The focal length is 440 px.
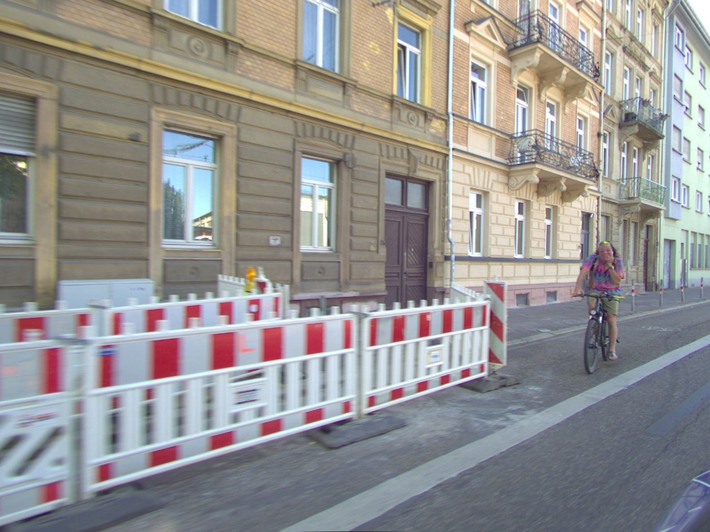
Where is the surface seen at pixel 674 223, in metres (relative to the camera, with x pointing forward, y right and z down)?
(24.82, 17.94, -2.33)

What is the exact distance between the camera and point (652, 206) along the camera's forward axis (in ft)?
70.0

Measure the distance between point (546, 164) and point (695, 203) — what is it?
21.6 metres

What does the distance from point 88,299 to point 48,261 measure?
2.51 ft

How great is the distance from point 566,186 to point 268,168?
39.4ft

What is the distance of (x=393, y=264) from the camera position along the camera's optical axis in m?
10.5

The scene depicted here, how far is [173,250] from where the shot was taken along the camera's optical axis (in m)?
7.02

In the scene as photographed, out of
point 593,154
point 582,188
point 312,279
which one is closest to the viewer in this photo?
point 312,279

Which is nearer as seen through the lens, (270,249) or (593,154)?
(270,249)

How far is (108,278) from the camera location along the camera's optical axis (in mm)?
6085

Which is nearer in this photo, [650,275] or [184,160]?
[184,160]

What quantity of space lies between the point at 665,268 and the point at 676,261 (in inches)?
116

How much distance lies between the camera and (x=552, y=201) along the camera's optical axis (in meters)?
15.4

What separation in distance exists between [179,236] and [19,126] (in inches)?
105

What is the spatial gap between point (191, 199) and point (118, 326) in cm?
400

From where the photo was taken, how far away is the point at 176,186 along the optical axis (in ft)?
25.2

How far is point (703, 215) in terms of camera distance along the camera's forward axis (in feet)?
95.8

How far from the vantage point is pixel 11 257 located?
5.67 m

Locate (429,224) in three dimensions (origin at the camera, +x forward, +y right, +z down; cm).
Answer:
(1132, 192, -104)

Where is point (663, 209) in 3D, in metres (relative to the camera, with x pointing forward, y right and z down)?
(21.01, 14.67, -2.59)

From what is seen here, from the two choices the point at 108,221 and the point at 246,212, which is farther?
the point at 246,212

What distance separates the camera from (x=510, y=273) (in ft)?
44.4

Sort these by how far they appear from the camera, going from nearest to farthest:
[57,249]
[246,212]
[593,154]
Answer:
[57,249]
[246,212]
[593,154]
